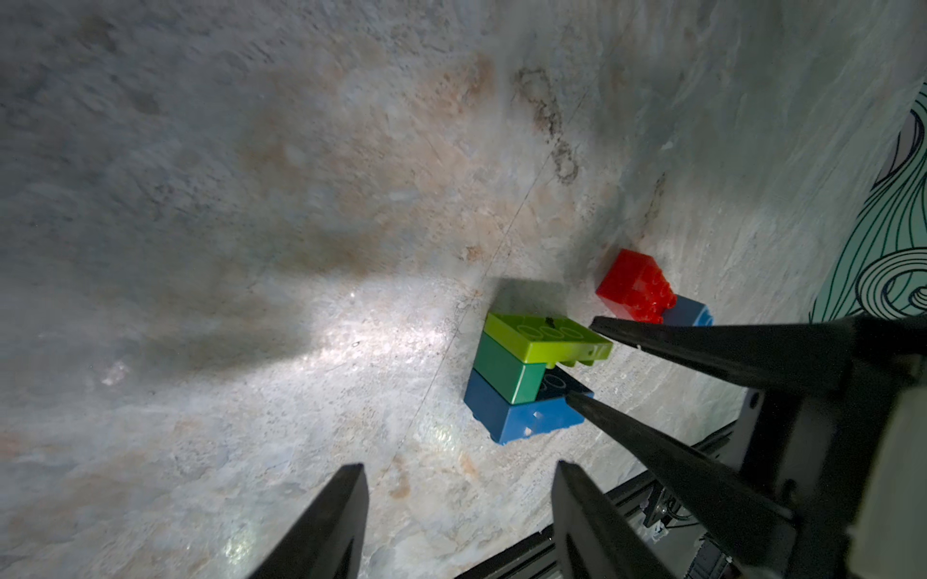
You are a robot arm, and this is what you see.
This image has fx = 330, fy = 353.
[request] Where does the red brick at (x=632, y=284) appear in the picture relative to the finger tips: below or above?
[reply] above
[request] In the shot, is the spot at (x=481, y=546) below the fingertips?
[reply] yes
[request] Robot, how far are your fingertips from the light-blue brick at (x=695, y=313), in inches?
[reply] 7.2 inches
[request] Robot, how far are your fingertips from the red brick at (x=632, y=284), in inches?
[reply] 5.8 inches
